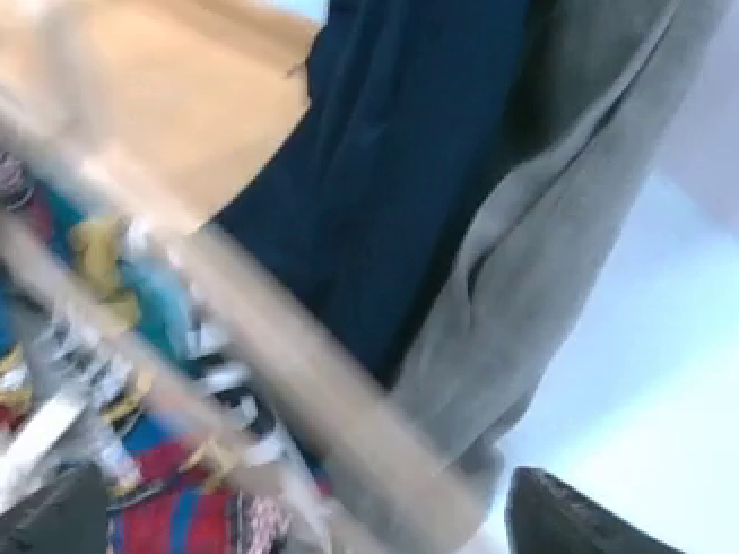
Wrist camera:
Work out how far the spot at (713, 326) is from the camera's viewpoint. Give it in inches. 26.5
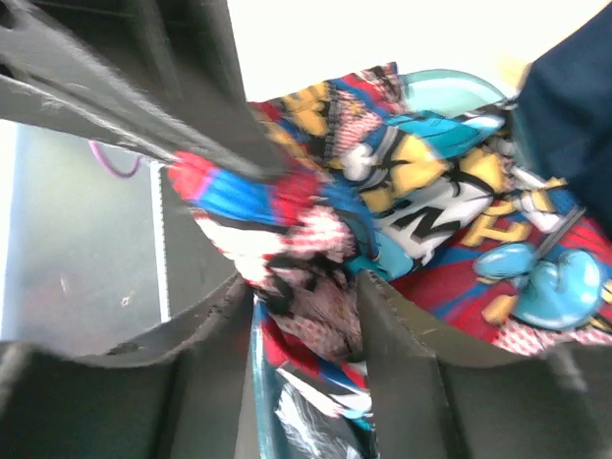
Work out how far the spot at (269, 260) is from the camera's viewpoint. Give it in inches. 4.6
